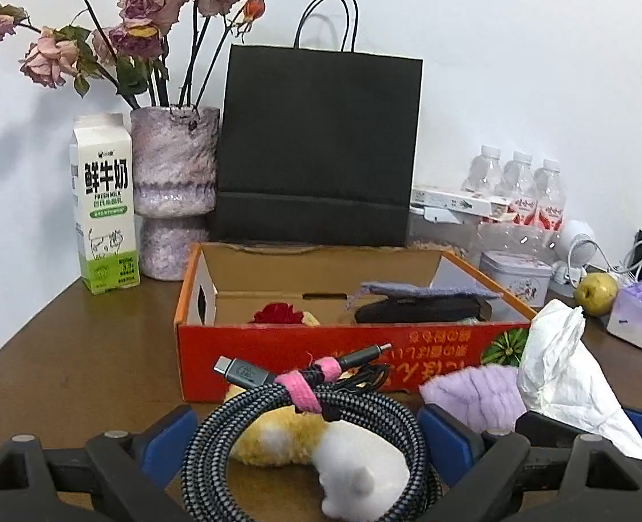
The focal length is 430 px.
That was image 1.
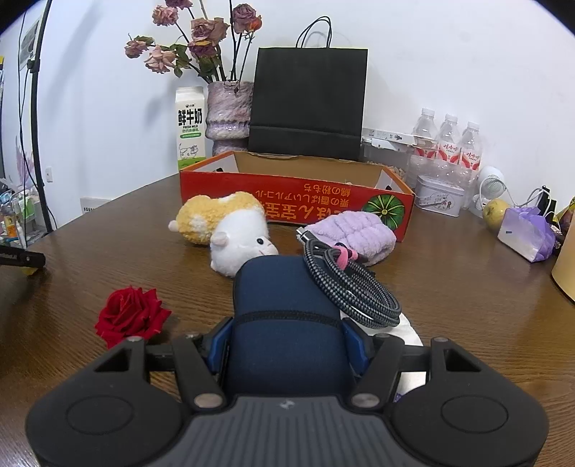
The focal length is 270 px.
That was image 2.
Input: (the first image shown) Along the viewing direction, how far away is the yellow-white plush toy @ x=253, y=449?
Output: Depth: 238 mm.
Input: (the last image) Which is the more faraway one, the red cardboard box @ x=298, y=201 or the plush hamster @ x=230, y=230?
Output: The red cardboard box, I'd say.
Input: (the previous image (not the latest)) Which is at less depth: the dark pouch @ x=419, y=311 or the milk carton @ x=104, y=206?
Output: The dark pouch is the nearer one.
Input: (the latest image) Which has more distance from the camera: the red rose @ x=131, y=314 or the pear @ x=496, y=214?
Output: I'd go with the pear.
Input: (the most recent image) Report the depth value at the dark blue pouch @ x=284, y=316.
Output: 126 mm.
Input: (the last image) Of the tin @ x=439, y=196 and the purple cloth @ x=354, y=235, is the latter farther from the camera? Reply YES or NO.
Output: NO
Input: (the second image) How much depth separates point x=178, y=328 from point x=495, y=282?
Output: Roughly 83 mm farther from the camera.
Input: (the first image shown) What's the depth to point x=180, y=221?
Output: It's roughly 553 mm from the lens.
